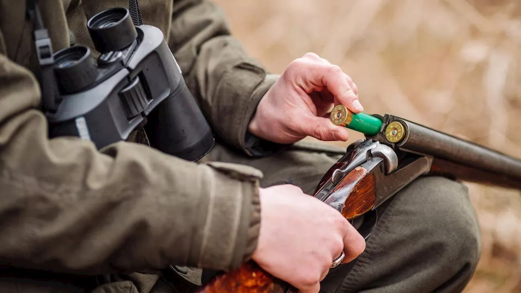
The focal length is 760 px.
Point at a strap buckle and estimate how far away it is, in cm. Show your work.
Position in the image: (43, 47)
Edges: (40, 29), (47, 64)
Apparent span = √((47 - 40)² + (64 - 29)²) = 36 px
Physical span ≈ 3.3 cm
Distance = focal length × physical span / apparent span = 760 × 3.3 / 36 = 69.7 cm
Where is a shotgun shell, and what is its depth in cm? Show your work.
Position in the image: (355, 120)
Edges: (331, 112), (379, 128)
Apparent span = √((379 - 331)² + (128 - 112)²) = 51 px
Physical span ≈ 5.8 cm
Distance = focal length × physical span / apparent span = 760 × 5.8 / 51 = 86.4 cm
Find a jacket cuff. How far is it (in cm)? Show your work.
Position in the image: (227, 217)
Edges: (217, 268), (238, 165)
Apparent span = √((238 - 217)² + (268 - 165)²) = 105 px
Physical span ≈ 9.8 cm
Distance = focal length × physical span / apparent span = 760 × 9.8 / 105 = 70.9 cm
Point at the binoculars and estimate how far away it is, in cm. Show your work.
Position in the image: (127, 90)
Edges: (61, 50), (213, 144)
Apparent span = √((213 - 61)² + (144 - 50)²) = 179 px
Physical span ≈ 17.8 cm
Distance = focal length × physical span / apparent span = 760 × 17.8 / 179 = 75.6 cm
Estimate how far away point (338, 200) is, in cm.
81.7
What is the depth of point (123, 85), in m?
0.747
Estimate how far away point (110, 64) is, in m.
0.742
